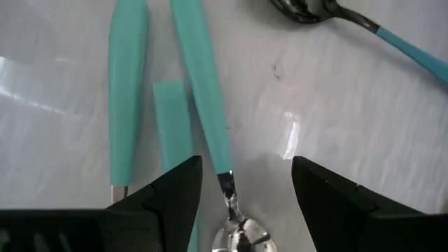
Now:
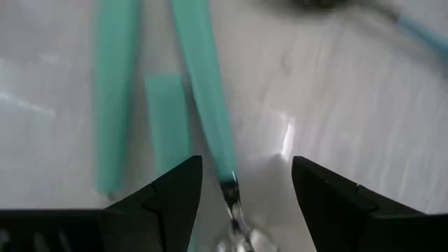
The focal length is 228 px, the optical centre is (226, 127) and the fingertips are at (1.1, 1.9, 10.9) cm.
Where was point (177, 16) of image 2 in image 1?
[180, 29]
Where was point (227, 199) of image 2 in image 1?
[224, 191]
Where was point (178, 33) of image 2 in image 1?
[182, 44]
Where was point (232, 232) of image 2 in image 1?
[231, 221]
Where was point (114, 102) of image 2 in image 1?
[125, 107]
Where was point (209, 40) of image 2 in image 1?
[209, 50]
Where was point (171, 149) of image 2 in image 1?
[176, 148]
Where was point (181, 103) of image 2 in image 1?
[184, 107]
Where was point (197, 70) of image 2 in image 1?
[198, 77]
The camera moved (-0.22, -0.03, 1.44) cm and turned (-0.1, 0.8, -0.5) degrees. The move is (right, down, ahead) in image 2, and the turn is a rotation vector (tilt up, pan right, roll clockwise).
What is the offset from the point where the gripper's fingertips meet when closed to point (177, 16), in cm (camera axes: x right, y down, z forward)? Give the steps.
In image 1: (180, 29)
Lens distortion: small
Without the rotation = (180, 29) rotated by (0.1, -0.8, 0.5) degrees = (178, 28)
Disparity in y = 28 − 16 = 12 px
Pixels from centre = 28 − 127 = -99 px
Depth = (focal length × move down − pixels from centre × move ahead) / disparity = (228 × (-0.03) − (-99) × 1.44) / 12 = (-6.84 − (-142.56)) / 12 = 135.72 / 12 = 11.3 cm
Right of the camera = (x − centre x) × depth / focal length = (177 − 226) × 11.3 / 228 = -2.4 cm
Down from the camera = (y − centre y) × depth / focal length = (16 − 127) × 11.3 / 228 = -5.5 cm
From the fingertips = (right, down, depth) − fingertips = (-2.4, -5.5, 11.3) − (1.1, 1.9, 10.9) = (-3.5, -7.4, 0.4) cm
Between the fingers? no
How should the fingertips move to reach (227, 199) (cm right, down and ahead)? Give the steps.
In image 1: (224, 191)
Lens distortion: small
Without the rotation = (224, 191) rotated by (0.1, -0.8, 0.5) degrees = (220, 191)
Disparity in y = 191 − 199 = -8 px, too small to triangulate
Depth ≈ 11.7 cm
Right of the camera = (x − centre x) × depth / focal length = (227 − 226) × 11.7 / 228 = 0.1 cm
Down from the camera = (y − centre y) × depth / focal length = (199 − 127) × 11.7 / 228 = 3.7 cm
From the fingertips = (right, down, depth) − fingertips = (0.1, 3.7, 11.7) − (1.1, 1.9, 10.9) = (-1.0, 1.8, 0.8) cm
Between the fingers? no
